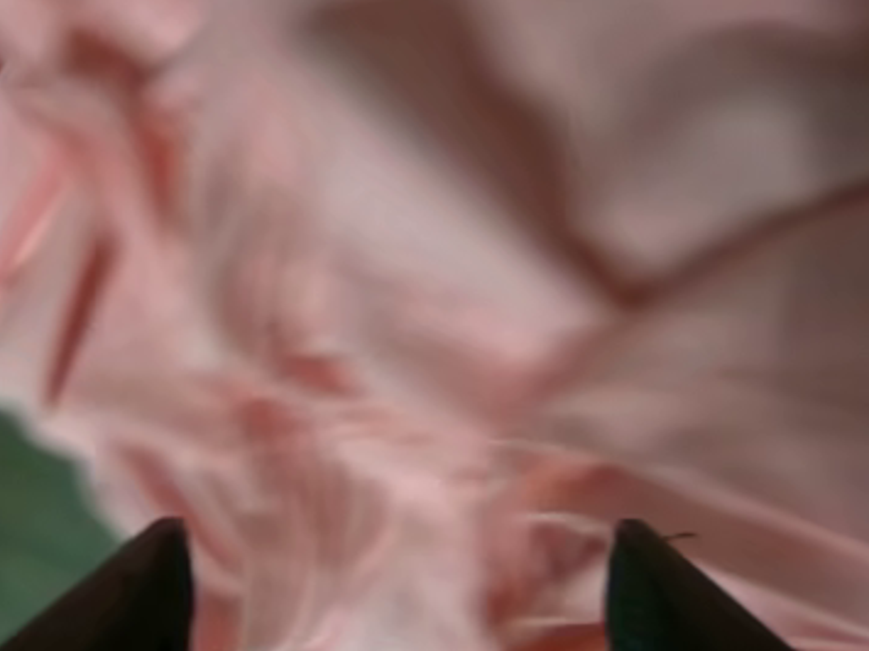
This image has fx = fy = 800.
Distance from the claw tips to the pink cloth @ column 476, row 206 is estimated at 6.7 cm.
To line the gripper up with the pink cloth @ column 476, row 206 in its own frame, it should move 1.3 cm right and 2.7 cm up.
